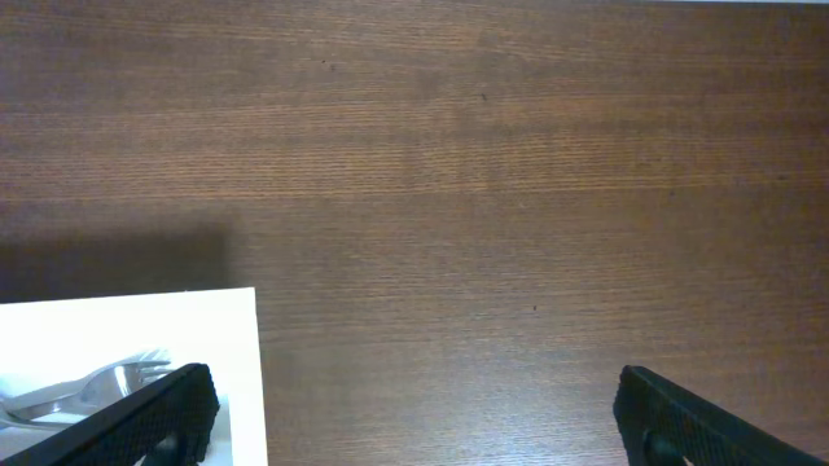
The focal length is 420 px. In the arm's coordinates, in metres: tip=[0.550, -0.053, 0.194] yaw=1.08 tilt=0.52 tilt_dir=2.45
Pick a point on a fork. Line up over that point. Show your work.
Fork: at (84, 395)
Going straight down, the gripper lands at: (380, 303)
Offset right in the picture ≈ -0.188 m
Offset up in the picture ≈ -0.058 m
Picture right, in the arm's axes = (cos(yaw), sin(yaw)) = (cos(1.08), sin(1.08)) = (0.471, 0.882)
Picture up, in the arm's axes = (-sin(yaw), cos(yaw)) = (-0.882, 0.471)
Move = offset right × picture right + offset up × picture up = -0.188 × (0.471, 0.882) + (-0.058) × (-0.882, 0.471) = (-0.037, -0.193) m
Target = tip + move = (0.550, -0.053) + (-0.037, -0.193) = (0.513, -0.246) m
Distance to move = √((-0.037)² + (-0.193)²) = 0.197 m
Lined up already (within 0.02 m)? 0.197 ≥ 0.02, so no
